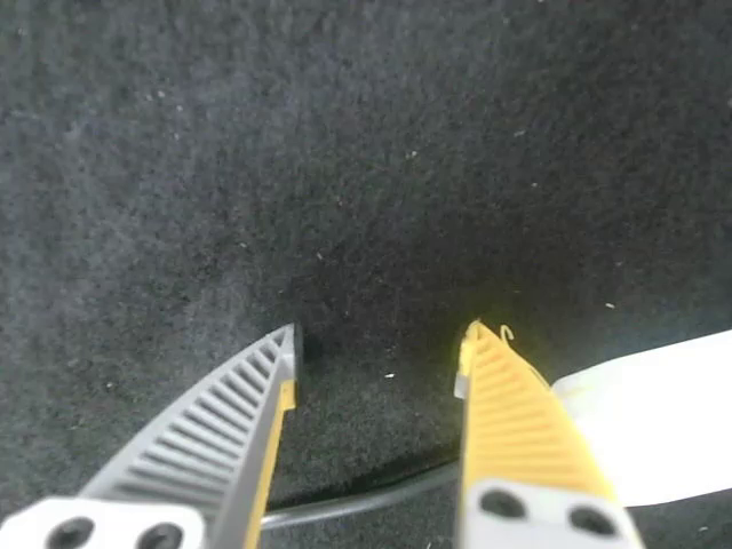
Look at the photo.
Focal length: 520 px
From the viewpoint of this photo, the spot at pixel x=309, y=485 is 13.2 cm away.
From the viewpoint of this photo, the spot at pixel x=39, y=57 is 9.4 cm away.
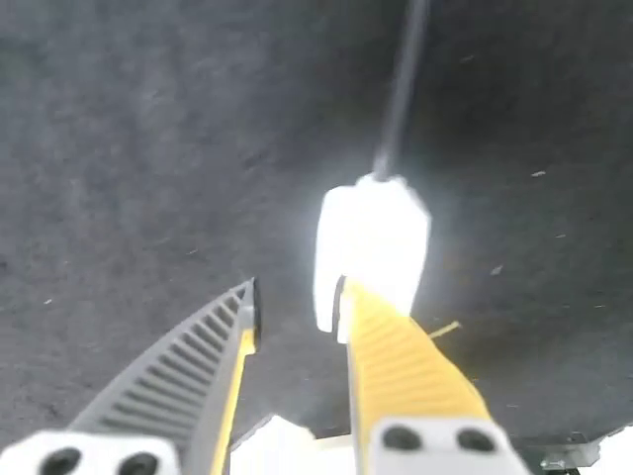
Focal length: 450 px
From the viewpoint of this photo, the spot at pixel x=435, y=224 is 15.2 cm away.
From the viewpoint of this photo, the spot at pixel x=483, y=192 is 14.5 cm away.
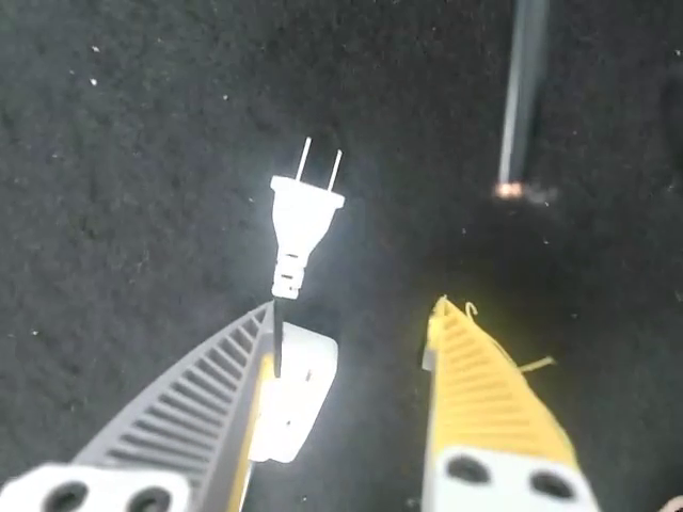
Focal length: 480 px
From the viewpoint of this photo, the spot at pixel x=530, y=368 is 19.0 cm away.
From the viewpoint of this photo, the spot at pixel x=422, y=207 is 17.4 cm away.
